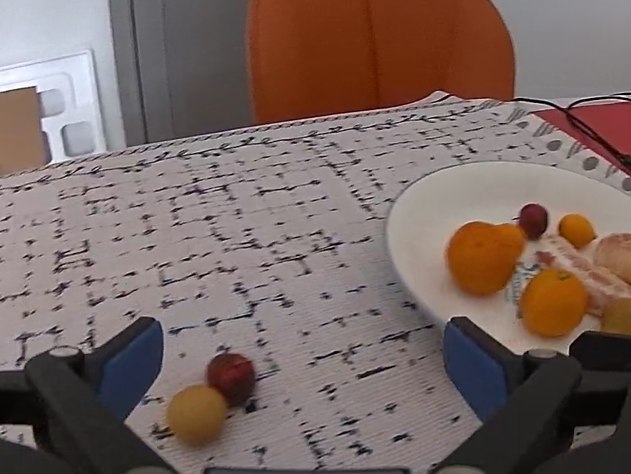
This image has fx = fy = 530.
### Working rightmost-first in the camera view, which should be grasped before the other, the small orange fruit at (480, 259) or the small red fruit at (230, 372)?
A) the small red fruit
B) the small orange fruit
B)

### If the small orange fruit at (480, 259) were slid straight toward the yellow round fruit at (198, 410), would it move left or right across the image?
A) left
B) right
A)

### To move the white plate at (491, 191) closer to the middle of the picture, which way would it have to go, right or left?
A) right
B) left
B)

